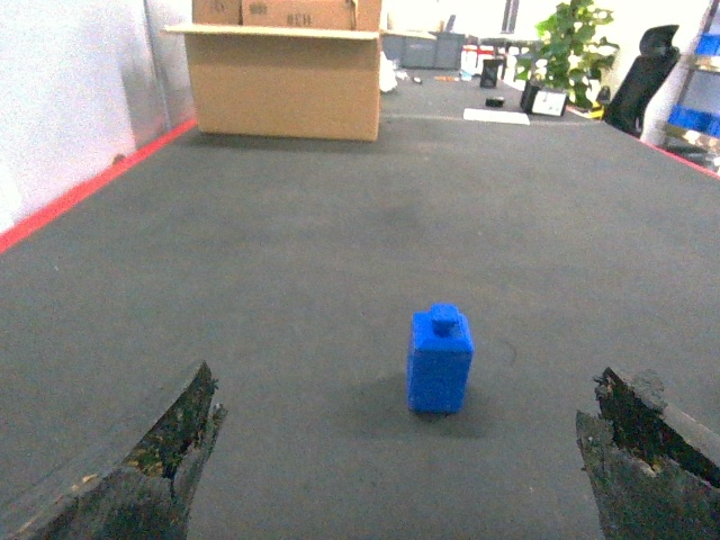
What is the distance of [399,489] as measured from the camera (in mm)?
324

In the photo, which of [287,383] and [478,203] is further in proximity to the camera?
[478,203]

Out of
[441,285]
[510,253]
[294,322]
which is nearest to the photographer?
[294,322]

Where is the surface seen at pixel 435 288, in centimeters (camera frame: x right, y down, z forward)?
(8.0, 0.8, 55.4)

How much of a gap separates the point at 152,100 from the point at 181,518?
1.230 metres

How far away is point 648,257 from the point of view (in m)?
0.657

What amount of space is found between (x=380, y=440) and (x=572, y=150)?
107.8cm

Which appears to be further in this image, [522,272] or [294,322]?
[522,272]

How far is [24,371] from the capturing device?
0.407m

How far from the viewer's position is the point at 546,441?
1.192 ft

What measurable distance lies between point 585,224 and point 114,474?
80.7 cm

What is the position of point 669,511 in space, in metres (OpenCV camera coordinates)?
(0.049, 0.038, 0.074)

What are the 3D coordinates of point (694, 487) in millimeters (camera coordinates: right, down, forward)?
(50, 32, 70)

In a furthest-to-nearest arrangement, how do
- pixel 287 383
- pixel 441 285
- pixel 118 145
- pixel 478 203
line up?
pixel 118 145 > pixel 478 203 > pixel 441 285 > pixel 287 383

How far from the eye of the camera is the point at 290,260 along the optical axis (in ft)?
1.987

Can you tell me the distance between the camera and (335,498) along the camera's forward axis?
316 millimetres

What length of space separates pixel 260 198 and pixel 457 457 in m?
0.586

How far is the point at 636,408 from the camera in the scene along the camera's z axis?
0.085 meters

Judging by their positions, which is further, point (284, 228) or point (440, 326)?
point (284, 228)

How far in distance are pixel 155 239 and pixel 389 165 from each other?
0.526 metres

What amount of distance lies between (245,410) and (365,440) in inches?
4.07

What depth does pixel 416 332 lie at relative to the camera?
1.176 feet

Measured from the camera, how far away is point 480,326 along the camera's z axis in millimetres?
490
